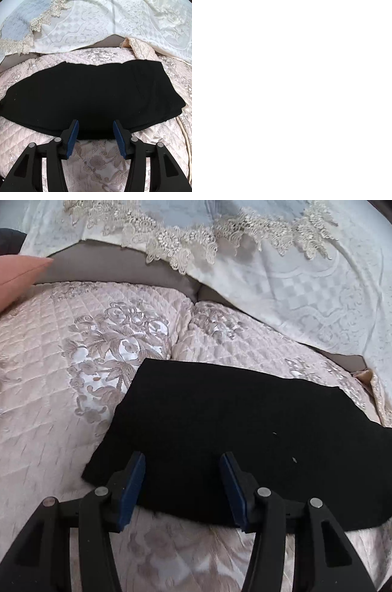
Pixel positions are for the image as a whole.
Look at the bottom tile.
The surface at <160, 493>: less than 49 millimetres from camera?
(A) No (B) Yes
(A) No

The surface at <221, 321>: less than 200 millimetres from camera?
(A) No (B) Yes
(A) No

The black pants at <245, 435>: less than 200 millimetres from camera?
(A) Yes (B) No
(A) Yes

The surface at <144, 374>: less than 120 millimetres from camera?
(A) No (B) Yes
(A) No

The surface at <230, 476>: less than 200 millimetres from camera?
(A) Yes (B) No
(A) Yes

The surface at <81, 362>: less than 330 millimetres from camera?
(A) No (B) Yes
(B) Yes

